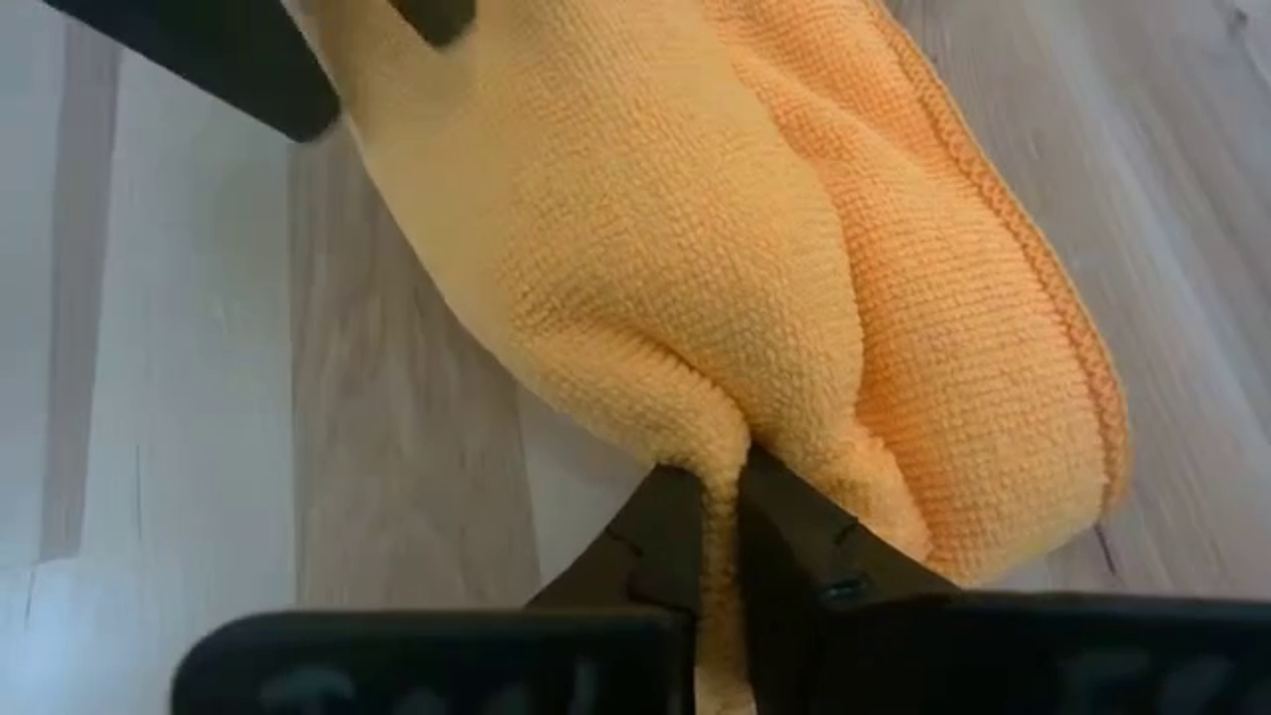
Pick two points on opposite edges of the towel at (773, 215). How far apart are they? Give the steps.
Physical size ~ 9.4 cm
Edges: (517, 375), (951, 105)
Apparent size = sqrt((951 - 517)**2 + (375 - 105)**2) = 511 px
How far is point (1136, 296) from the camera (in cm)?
12.2
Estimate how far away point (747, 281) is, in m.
0.095
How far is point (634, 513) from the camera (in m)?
0.079
